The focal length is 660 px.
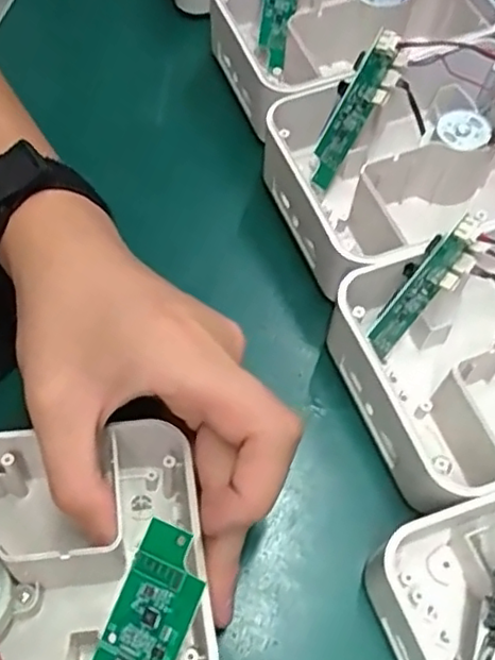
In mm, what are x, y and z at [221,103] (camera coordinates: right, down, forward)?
(-15, -126, 378)

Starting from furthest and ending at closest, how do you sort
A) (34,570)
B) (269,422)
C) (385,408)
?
1. (385,408)
2. (34,570)
3. (269,422)

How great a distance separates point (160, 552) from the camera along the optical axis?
182 mm

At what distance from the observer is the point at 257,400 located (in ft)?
0.681

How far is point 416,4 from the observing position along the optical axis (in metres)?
0.360

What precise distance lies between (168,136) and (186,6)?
0.256ft

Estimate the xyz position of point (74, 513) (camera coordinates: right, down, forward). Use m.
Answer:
(-0.060, 0.064, 0.225)

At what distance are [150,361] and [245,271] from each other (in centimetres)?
14.0

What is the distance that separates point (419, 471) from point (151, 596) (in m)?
0.113

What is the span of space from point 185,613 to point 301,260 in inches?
7.62

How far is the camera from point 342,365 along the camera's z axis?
294 mm

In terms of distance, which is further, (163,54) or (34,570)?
(163,54)

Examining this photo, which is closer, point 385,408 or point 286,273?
point 385,408

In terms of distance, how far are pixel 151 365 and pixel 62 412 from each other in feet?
0.124

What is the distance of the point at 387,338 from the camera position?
0.927ft

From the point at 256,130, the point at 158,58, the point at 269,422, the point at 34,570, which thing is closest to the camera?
the point at 269,422

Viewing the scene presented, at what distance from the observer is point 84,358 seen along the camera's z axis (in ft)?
0.725

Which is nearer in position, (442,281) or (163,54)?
(442,281)

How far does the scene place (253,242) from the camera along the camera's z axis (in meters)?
0.345

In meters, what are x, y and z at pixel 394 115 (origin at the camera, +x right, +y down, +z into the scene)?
(0.075, -0.110, 0.357)

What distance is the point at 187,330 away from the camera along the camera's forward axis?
0.218 m

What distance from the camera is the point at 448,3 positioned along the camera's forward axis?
0.355 meters

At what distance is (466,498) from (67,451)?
13.9 cm
